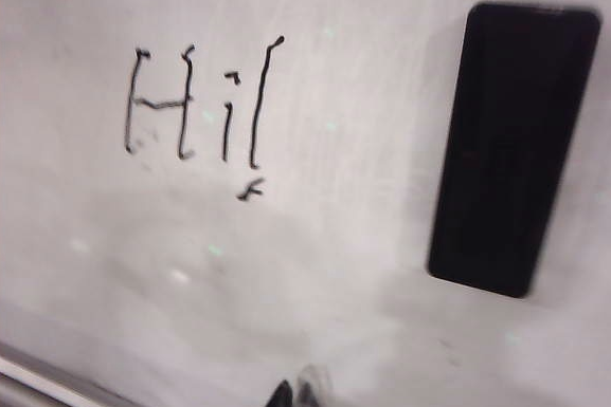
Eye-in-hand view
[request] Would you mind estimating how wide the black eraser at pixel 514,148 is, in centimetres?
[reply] 5.1 centimetres
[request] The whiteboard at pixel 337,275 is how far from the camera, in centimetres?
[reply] 28.7 centimetres
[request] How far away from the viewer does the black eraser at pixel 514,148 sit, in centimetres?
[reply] 20.4 centimetres
